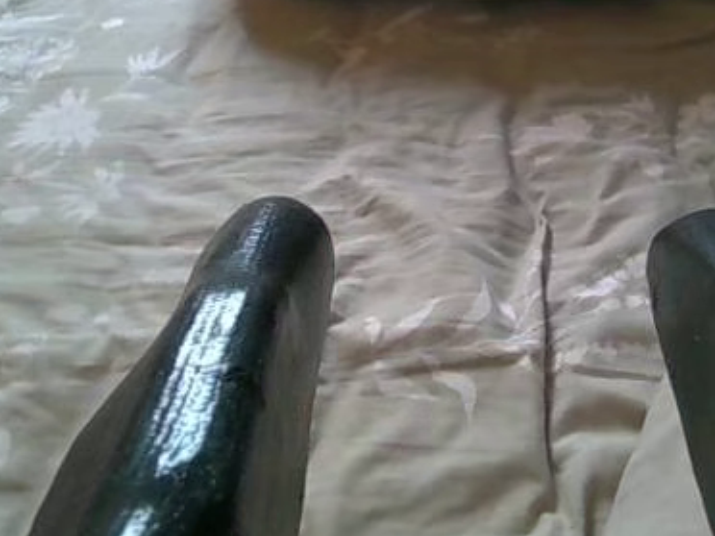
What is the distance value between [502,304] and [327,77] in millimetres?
307

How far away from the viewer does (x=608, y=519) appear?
0.383 meters

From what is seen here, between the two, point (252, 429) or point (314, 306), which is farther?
point (314, 306)

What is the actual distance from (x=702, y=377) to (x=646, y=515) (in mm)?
293

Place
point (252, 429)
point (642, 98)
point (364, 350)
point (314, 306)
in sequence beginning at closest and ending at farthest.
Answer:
point (252, 429) < point (314, 306) < point (364, 350) < point (642, 98)

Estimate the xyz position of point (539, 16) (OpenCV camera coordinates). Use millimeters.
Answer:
(175, -245, 718)

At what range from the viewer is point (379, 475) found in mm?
431

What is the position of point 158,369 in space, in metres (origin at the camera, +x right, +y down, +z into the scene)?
(-0.017, 0.008, 0.067)

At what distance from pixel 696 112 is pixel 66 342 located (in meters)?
0.511

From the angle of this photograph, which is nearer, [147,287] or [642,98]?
[147,287]

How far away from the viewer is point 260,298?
0.247 ft

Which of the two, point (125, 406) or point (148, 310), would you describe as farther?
point (148, 310)

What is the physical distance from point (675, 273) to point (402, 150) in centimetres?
52.9

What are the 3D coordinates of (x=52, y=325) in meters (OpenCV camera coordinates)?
(-0.199, 0.036, 0.530)

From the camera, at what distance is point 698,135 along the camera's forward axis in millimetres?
597

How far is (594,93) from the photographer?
0.643m

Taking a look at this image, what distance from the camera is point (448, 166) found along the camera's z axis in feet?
1.962

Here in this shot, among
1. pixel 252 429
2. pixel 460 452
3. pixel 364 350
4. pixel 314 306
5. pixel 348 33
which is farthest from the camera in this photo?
pixel 348 33

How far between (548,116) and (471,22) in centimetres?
15.6

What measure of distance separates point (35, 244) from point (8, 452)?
0.569 feet

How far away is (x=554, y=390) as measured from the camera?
45.0cm

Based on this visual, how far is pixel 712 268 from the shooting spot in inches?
3.33

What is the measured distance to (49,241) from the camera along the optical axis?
588 millimetres
